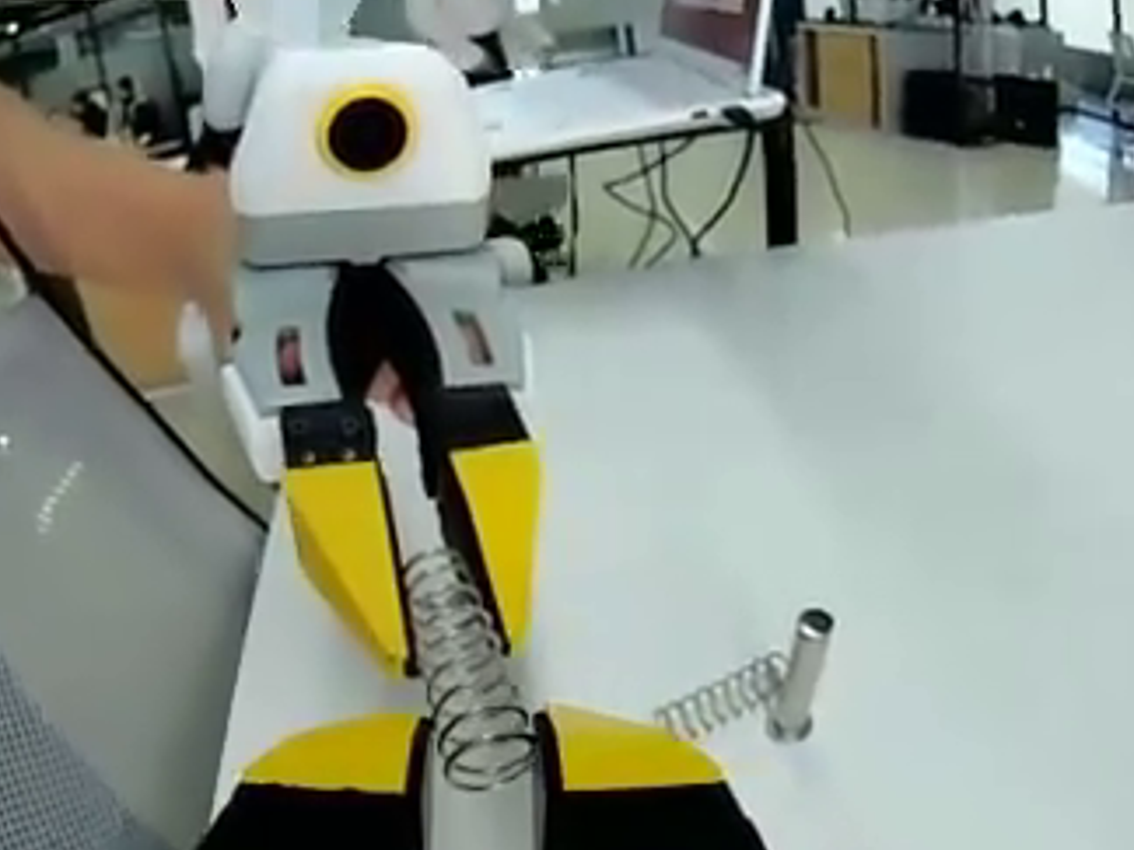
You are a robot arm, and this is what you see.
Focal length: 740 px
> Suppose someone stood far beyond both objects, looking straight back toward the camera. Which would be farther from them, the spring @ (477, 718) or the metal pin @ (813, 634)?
the spring
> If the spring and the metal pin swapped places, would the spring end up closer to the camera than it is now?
no
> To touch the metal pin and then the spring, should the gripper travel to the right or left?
left
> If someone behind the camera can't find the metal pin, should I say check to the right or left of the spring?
right
